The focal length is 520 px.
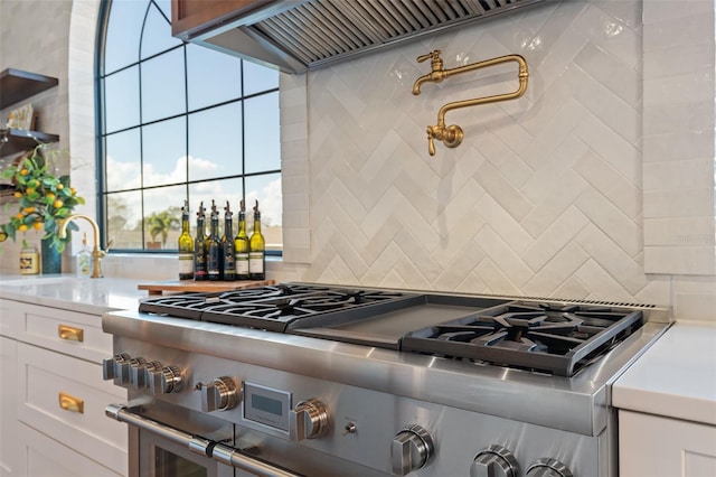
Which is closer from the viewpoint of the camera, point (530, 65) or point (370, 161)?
point (530, 65)

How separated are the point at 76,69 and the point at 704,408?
3.45 metres

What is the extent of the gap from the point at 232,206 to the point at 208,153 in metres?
0.33

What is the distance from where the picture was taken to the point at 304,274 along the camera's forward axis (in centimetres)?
188

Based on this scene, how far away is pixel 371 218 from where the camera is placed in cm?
169

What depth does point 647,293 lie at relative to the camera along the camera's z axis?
47.1 inches

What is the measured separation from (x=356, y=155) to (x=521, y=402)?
1.18 metres

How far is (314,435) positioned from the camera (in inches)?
34.7

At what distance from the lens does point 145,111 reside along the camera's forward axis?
113 inches

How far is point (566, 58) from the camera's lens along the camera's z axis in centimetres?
130

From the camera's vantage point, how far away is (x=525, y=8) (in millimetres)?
1354

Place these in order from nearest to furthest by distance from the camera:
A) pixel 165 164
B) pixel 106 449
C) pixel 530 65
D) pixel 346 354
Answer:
1. pixel 346 354
2. pixel 530 65
3. pixel 106 449
4. pixel 165 164

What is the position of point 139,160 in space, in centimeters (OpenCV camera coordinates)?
(-123, -44, 292)

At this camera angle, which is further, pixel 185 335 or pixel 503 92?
pixel 503 92

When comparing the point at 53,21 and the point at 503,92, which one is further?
the point at 53,21

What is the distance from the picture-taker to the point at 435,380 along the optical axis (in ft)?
2.45

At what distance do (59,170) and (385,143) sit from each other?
2.36m

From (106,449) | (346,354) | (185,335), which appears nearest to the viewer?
(346,354)

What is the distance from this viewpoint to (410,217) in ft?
5.24

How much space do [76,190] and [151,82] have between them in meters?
0.80

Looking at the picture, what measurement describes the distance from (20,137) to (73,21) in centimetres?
74

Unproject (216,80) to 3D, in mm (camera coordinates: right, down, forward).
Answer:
(-673, -752, 2467)

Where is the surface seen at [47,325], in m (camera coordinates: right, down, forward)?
(-1.12, 0.31, 1.88)
